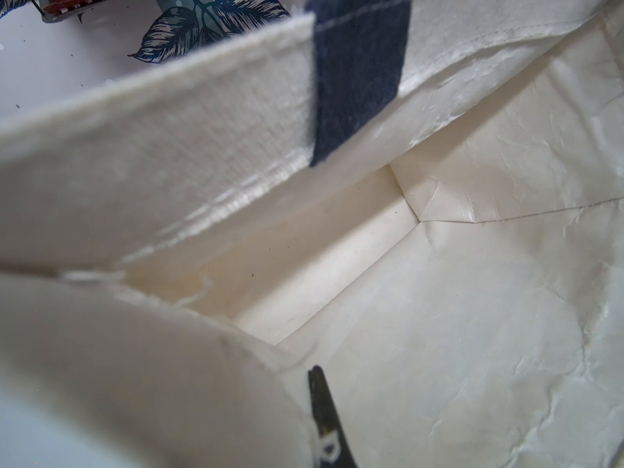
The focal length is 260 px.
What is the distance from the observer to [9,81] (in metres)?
0.380

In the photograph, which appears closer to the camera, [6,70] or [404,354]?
[404,354]

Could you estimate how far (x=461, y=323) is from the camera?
8.46 inches

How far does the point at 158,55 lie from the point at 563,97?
0.562 meters

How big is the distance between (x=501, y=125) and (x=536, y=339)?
0.551 feet

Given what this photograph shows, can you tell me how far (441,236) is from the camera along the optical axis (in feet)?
1.063

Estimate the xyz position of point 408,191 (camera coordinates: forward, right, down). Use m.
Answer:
(0.361, 0.131, -0.055)

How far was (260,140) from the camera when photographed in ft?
0.211

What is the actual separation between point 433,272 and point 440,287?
0.085 feet

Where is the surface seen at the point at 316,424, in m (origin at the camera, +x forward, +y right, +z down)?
(0.067, 0.001, 0.045)

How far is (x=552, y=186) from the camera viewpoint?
0.223 metres

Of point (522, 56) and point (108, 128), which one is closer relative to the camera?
point (108, 128)

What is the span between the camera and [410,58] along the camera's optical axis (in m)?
0.089

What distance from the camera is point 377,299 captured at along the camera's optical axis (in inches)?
11.26

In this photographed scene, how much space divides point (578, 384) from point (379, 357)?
4.76 inches

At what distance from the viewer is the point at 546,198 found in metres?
0.231

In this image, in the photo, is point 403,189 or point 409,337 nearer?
point 409,337

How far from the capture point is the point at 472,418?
14.6 cm

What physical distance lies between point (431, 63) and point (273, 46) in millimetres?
72

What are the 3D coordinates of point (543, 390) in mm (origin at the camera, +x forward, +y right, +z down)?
(136, 116, 73)

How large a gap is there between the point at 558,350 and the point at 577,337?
0.47 inches

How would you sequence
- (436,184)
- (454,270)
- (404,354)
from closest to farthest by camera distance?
(404,354) → (454,270) → (436,184)

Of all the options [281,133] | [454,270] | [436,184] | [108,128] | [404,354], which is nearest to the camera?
[108,128]
